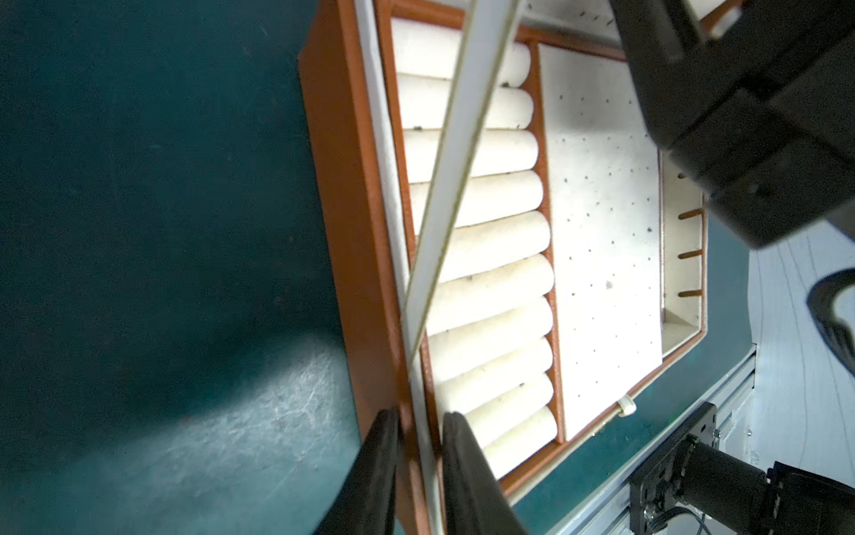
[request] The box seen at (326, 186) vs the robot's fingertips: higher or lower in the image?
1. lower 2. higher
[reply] 2
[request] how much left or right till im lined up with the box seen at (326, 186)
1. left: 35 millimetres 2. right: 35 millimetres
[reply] 1
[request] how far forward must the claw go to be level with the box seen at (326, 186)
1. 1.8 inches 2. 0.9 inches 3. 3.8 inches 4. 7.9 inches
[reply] 1
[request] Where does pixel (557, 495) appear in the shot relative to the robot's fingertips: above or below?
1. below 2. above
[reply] 1
